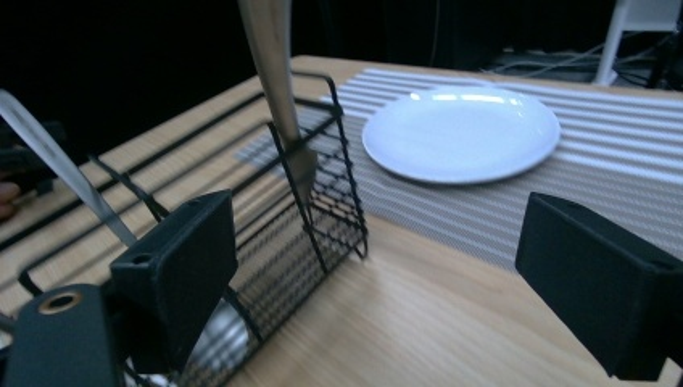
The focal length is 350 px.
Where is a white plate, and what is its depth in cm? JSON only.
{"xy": [461, 134], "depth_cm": 38.4}
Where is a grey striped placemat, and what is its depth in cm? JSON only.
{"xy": [637, 162], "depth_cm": 30.7}
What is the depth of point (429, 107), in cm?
44.0
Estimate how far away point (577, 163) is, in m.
0.320
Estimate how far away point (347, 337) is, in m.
0.232
